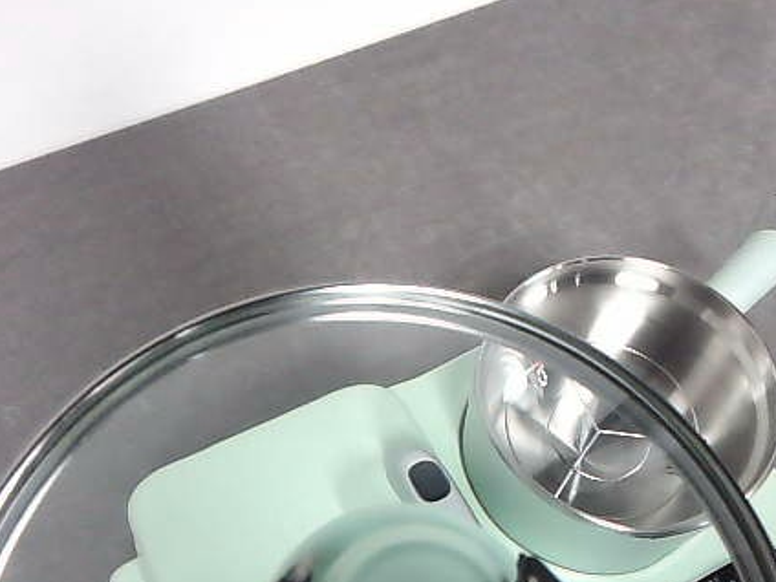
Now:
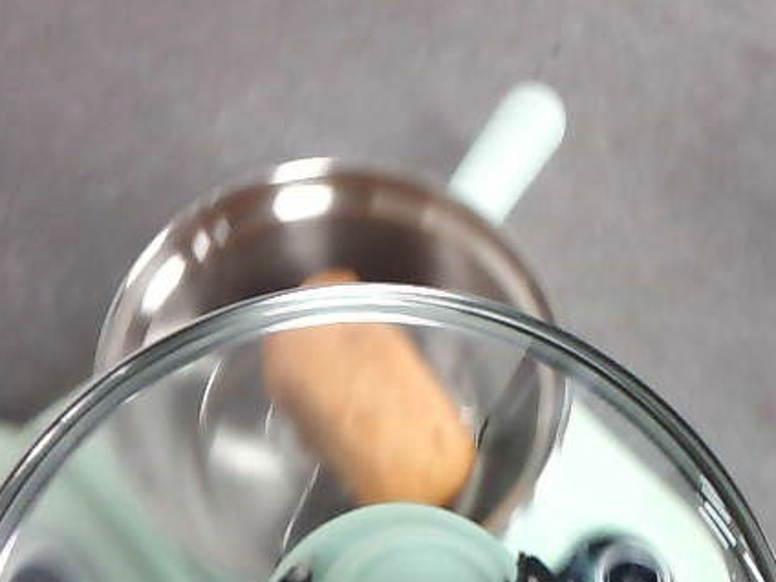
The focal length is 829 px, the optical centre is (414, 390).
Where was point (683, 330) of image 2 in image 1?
out of view
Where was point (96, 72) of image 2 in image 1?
[432, 148]
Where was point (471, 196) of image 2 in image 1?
[723, 295]
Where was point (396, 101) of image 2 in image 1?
[648, 210]
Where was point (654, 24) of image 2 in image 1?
out of view
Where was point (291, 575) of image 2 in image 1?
on the gripper
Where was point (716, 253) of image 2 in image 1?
out of view
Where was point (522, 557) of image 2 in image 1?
on the gripper
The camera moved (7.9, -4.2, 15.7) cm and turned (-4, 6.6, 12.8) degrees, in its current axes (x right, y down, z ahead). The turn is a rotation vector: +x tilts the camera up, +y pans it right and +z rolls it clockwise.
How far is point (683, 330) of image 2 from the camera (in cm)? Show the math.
Match in image 1: out of view, so can't triangulate
Estimated depth ≈ 45.5 cm
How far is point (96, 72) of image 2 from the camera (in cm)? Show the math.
Match in image 1: (432, 148)
Lens distortion: small
Without the rotation = (432, 148) rotated by (4, -6.6, -12.8) degrees = (274, 95)
Disparity in x = 274 - 96 = 178 px
Pixels from centre = 274 - 414 = -140 px
Depth = (focal length × move right - pixels from centre × move ahead) / disparity = (829 × 7.9 - (-140) × 15.7) / 178 = (6549.1 - (-2198)) / 178 = 8747.1 / 178 = 49.1 cm
